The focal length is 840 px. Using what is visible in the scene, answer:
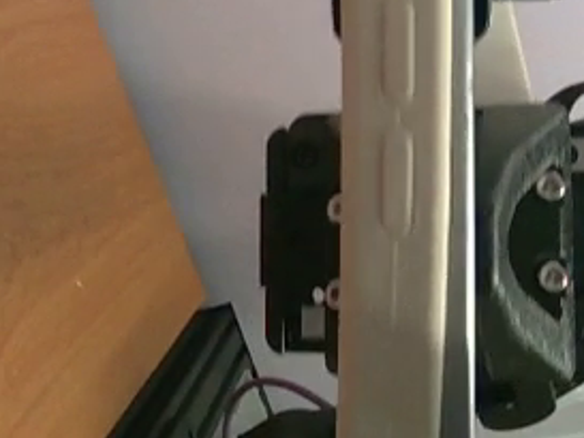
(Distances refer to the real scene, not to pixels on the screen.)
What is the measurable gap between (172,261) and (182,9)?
0.782 feet

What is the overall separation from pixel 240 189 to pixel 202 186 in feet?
0.125

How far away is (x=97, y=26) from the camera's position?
755 millimetres

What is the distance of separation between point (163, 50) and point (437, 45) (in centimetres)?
73.0

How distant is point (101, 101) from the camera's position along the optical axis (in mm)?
713

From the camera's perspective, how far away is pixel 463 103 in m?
0.094

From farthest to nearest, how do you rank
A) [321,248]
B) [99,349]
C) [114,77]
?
1. [114,77]
2. [99,349]
3. [321,248]

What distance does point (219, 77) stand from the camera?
0.794 meters

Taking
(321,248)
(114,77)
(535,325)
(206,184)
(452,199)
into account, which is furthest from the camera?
(206,184)

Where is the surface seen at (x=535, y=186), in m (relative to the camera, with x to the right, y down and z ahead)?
(0.057, -0.008, 0.195)

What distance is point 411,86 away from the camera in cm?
9.3

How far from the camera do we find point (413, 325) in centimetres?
9.6

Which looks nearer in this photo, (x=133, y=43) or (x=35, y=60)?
(x=35, y=60)

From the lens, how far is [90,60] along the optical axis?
71.9 cm

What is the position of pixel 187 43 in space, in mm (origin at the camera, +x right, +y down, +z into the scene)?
(-100, -168, 790)

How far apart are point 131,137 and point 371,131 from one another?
68.0 cm

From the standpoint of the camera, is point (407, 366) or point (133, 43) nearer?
point (407, 366)

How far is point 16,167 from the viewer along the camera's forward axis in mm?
544

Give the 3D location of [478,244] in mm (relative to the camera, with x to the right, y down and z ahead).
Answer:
(31, 4, 142)

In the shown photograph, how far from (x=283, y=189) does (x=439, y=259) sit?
0.141 meters

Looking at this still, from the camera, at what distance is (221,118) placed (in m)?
0.803

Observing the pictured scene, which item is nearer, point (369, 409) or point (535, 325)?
point (369, 409)
